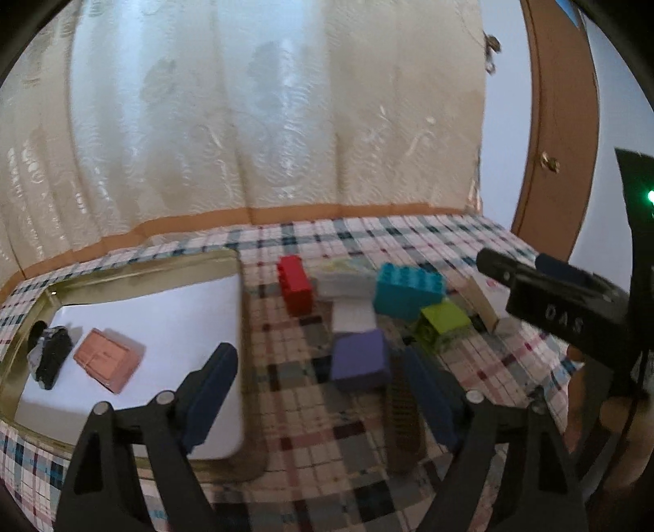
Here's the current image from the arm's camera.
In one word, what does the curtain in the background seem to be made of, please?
Fabric
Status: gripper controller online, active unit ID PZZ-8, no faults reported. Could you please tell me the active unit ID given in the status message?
The active unit ID is PZZ-8.
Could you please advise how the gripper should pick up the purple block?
Please close the jaws gently on two opposite sides of the block, taking care not to bump the pieces around it.
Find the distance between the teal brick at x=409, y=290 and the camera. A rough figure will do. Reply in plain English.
The distance from the camera to the teal brick at x=409, y=290 is 21cm.
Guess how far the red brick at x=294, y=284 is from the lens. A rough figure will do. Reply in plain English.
The depth at the red brick at x=294, y=284 is 22cm.
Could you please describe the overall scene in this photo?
A black gripper reaches over a bed or table covered with a checked cloth, where colourful blocks and a tray with a pale inner surface are laid out. A patterned cream curtain hangs behind, and a brown door stands at the right.
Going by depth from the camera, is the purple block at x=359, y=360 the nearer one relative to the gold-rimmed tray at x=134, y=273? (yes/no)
Yes.
